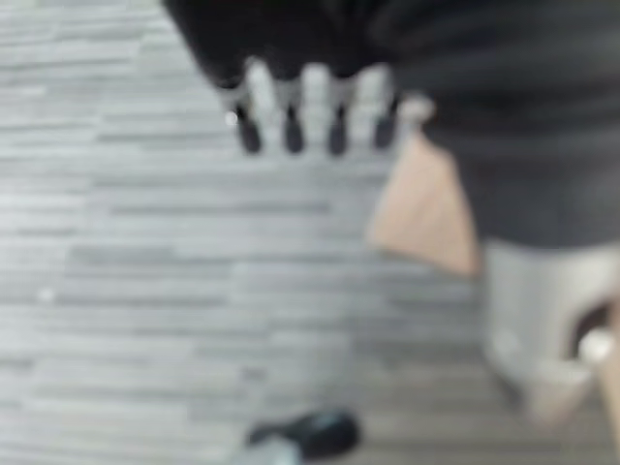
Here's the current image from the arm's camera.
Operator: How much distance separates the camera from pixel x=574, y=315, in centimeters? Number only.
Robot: 11.6
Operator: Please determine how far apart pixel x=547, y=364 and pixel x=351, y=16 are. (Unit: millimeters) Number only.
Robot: 156
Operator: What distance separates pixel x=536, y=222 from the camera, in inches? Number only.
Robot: 4.0
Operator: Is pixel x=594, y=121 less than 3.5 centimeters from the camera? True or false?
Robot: False
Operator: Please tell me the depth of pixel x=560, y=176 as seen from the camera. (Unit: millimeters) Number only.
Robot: 87
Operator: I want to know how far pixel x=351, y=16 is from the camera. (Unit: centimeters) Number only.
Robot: 7.5
